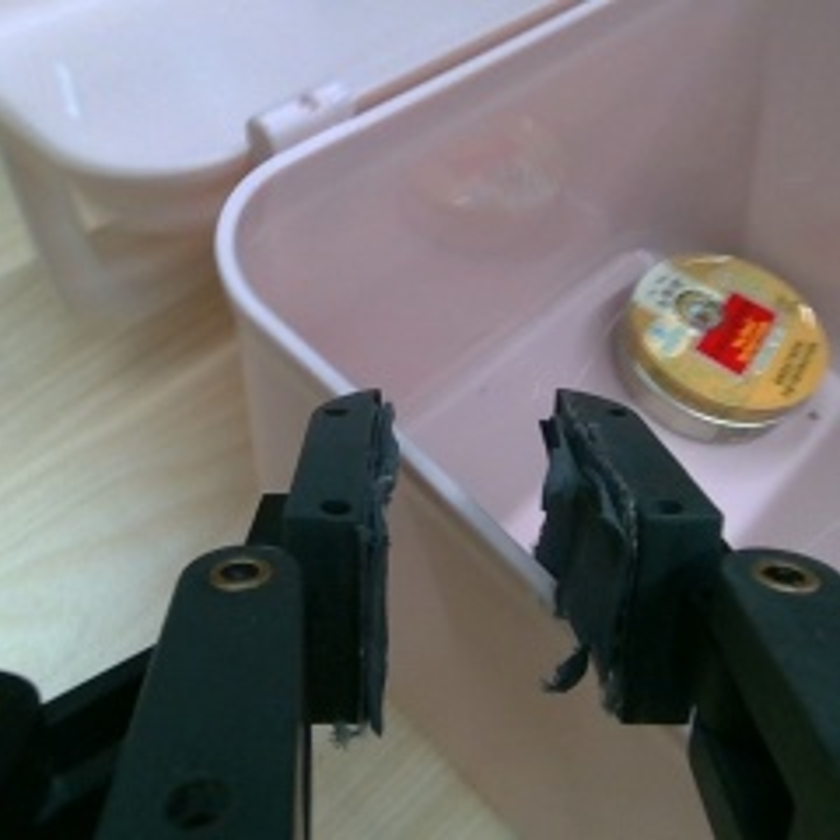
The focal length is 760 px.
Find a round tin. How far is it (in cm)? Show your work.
Location: (722, 341)
Endpoints: (621, 348), (827, 348)
Apparent size = 827 - 621 = 206 px
Physical size: about 7.2 cm
Depth = focal length * physical size / apparent size = 760 * 7.2 / 206 = 26.6 cm
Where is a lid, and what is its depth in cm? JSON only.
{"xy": [131, 82], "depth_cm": 20.6}
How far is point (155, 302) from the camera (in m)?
0.28
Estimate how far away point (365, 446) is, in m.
0.09
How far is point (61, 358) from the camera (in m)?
0.26
